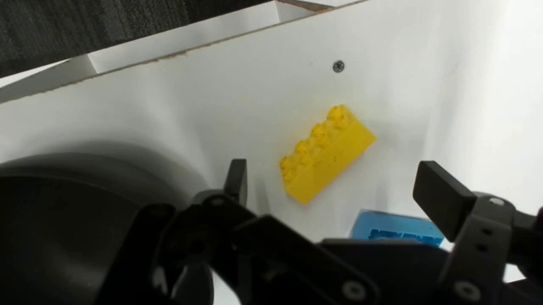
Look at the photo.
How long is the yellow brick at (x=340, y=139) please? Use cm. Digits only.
8.4
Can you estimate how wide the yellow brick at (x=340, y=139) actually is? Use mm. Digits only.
41
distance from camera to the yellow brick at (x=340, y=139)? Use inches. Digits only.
10.0
